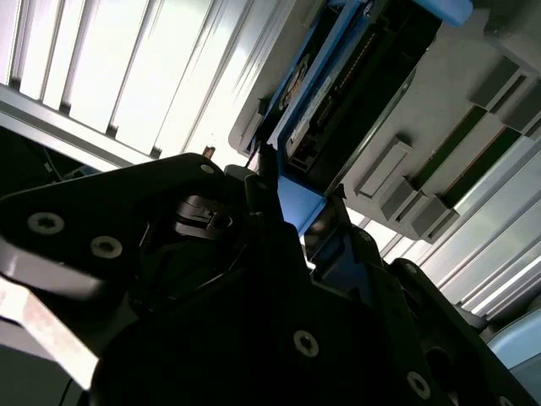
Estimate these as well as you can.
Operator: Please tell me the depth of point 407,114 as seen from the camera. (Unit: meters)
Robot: 0.261
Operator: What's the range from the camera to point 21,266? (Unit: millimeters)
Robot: 61
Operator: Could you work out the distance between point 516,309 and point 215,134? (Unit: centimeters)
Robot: 37.8
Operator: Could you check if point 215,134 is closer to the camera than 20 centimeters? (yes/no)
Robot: No.
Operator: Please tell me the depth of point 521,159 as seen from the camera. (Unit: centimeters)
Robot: 28.5
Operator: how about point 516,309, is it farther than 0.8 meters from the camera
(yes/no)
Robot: No.
